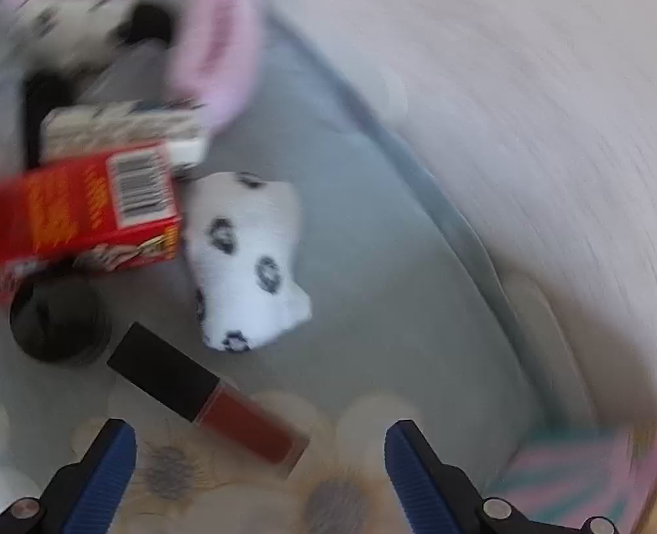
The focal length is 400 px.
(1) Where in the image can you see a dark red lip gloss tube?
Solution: column 211, row 398
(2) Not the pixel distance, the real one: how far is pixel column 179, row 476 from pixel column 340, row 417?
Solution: 0.079 m
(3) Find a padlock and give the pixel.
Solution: can't see any padlock
